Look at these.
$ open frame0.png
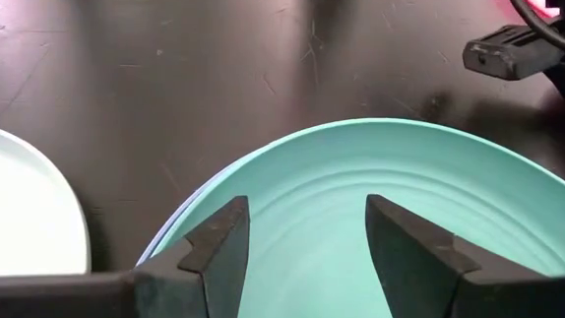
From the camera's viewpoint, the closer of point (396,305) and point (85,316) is point (85,316).
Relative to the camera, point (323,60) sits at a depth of 9.8 in.
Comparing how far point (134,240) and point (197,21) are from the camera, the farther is point (197,21).
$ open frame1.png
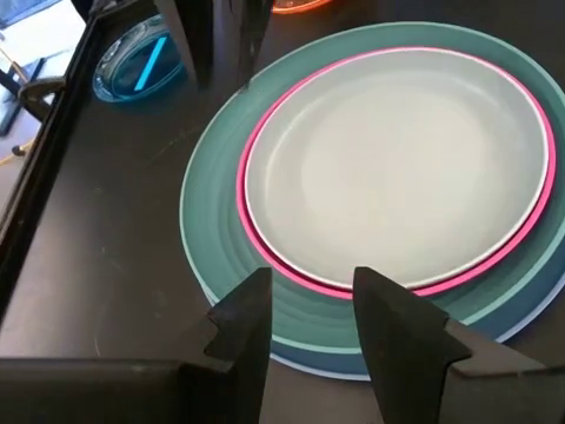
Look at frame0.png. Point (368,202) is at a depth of 4.1 in.
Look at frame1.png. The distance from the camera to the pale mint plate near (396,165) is 10.1 in.
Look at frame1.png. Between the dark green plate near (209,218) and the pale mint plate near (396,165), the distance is 5.3 in.
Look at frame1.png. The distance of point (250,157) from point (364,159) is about 3.2 in.
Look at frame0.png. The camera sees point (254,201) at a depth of 5.8 in.
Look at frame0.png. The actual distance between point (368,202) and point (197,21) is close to 8.3 in.
